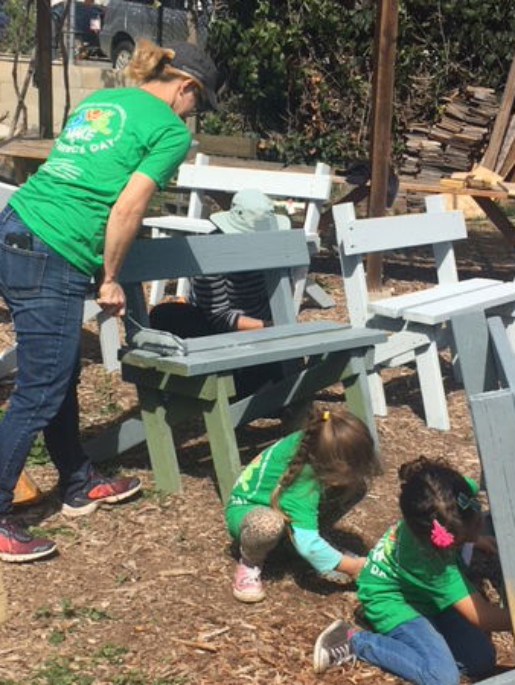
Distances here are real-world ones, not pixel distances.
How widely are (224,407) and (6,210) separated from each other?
1141 millimetres

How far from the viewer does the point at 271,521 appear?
159 inches

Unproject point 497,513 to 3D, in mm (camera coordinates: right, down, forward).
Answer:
(632, 451, 3101)

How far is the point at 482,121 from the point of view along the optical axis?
1369cm

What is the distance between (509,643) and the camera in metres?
4.10

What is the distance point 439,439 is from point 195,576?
213 centimetres

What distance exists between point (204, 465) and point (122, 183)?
1635mm

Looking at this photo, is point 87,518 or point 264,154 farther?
point 264,154

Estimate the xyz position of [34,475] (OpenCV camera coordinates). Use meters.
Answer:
(-0.97, 0.58, 5.15)

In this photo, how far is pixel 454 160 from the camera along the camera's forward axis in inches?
529

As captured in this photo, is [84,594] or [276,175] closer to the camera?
[84,594]

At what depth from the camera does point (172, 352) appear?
15.7ft

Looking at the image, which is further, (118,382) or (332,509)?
(118,382)

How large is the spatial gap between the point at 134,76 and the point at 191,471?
5.92 ft

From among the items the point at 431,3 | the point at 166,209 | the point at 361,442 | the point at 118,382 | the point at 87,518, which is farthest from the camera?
the point at 431,3

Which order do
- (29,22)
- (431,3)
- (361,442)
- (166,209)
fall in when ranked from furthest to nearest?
(29,22)
(431,3)
(166,209)
(361,442)

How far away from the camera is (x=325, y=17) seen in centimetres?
1339

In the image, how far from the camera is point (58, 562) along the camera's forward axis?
4.37 m

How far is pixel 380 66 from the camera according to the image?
820 centimetres

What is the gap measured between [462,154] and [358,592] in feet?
33.5

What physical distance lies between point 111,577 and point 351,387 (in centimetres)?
166

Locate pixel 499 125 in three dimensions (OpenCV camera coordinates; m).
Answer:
(2.70, -2.42, 13.31)

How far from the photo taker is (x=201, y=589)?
4.20 metres
